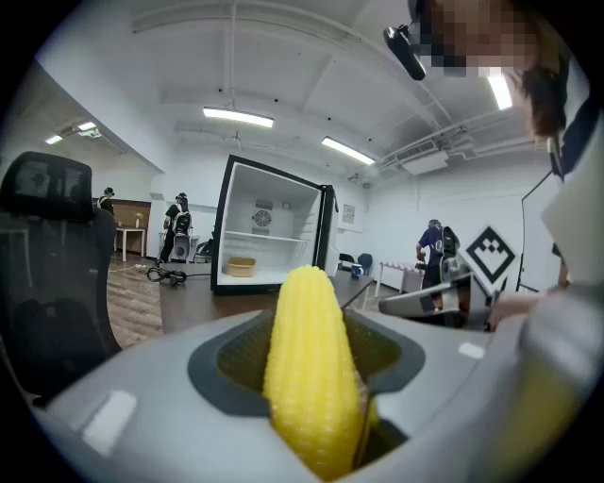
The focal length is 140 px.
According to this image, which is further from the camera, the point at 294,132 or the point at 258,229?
the point at 294,132

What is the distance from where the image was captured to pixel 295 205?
0.799m

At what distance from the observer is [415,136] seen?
2.368m

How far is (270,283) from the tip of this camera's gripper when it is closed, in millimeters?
469

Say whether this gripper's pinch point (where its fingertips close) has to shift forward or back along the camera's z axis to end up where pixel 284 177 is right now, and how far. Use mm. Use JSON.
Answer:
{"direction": "forward", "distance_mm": 427}

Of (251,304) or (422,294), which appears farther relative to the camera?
(251,304)

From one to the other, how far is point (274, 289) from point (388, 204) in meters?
4.697

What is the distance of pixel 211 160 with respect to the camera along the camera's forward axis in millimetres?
3101

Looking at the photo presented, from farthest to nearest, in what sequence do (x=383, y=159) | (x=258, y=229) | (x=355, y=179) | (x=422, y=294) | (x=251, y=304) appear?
1. (x=355, y=179)
2. (x=383, y=159)
3. (x=258, y=229)
4. (x=251, y=304)
5. (x=422, y=294)

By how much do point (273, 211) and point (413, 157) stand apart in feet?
11.082

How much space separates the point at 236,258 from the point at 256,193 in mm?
335

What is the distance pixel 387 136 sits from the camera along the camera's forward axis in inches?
106.03

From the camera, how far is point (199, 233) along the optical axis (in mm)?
3125

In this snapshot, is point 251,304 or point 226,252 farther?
point 226,252

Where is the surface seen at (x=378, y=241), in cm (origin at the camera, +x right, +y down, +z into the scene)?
(236.9, 0.7, 425.3)

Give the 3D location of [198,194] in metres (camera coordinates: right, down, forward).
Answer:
(-2.705, -1.177, 3.046)

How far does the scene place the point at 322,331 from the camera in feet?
0.307

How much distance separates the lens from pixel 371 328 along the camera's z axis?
77 millimetres

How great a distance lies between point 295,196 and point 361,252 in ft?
15.389

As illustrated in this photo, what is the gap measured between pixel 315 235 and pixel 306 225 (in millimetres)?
84

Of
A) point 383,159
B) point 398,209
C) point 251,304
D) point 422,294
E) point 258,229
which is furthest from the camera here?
point 398,209

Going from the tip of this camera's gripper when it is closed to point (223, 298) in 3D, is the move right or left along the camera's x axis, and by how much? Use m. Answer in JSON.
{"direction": "left", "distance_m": 0.293}

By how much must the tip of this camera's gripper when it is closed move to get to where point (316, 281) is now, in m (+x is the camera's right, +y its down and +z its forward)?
(0.002, -0.017, 0.013)

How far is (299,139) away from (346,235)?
131.43 inches

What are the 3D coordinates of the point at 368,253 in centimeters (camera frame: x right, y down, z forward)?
(216.0, 42.4, 457.9)

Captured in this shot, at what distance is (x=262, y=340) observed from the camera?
94 millimetres

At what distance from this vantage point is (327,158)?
400.8 centimetres
